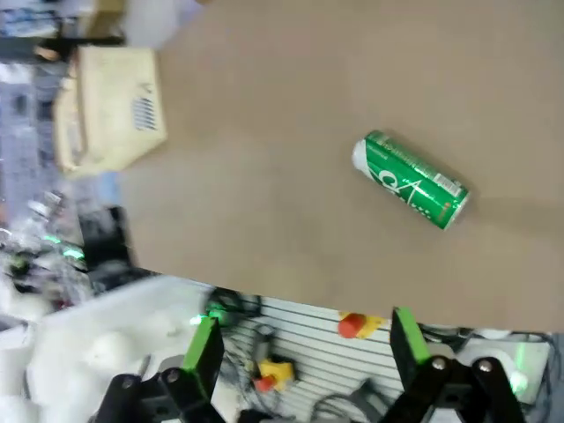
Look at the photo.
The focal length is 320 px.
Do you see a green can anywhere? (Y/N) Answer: Y
